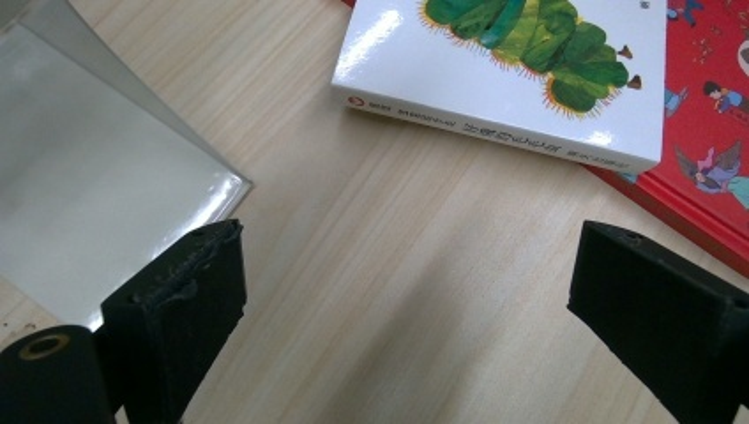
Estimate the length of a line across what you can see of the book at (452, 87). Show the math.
Physical size ~ 13.1 cm
Opposite edges: (332, 87), (663, 87)
Apparent size = 663 - 332 = 331 px
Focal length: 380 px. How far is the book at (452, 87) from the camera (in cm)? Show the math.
Distance = focal length * physical size / apparent size = 380 * 13.1 / 331 = 15.0 cm
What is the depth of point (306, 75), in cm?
17.6
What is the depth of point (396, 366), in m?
0.146
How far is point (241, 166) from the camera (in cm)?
16.4
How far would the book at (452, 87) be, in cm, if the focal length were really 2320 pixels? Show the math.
Distance = focal length * physical size / apparent size = 2320 * 13.1 / 331 = 91.8 cm
